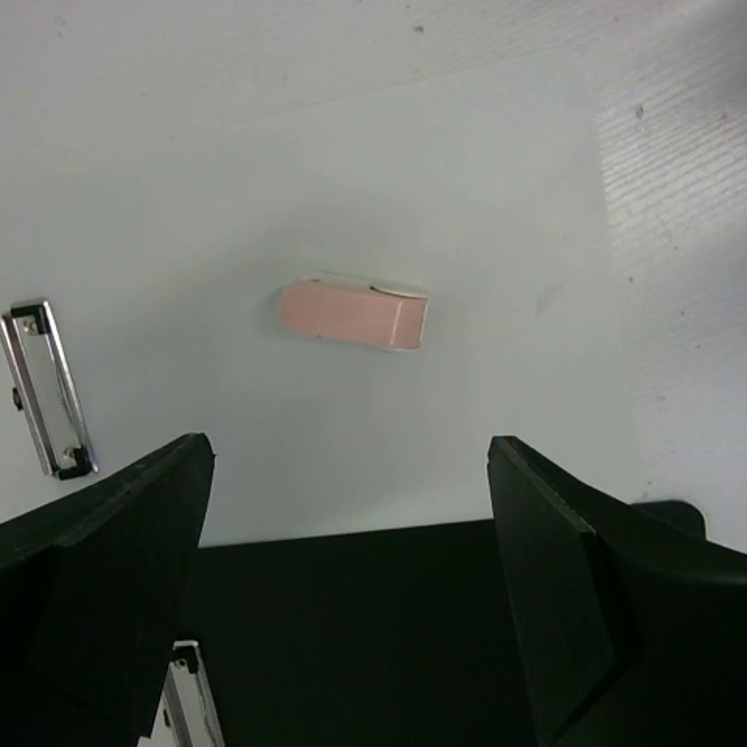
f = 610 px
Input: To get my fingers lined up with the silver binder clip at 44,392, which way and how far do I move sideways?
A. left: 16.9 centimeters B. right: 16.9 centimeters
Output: A
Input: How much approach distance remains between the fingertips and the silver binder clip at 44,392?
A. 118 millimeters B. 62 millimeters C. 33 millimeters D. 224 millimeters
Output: A
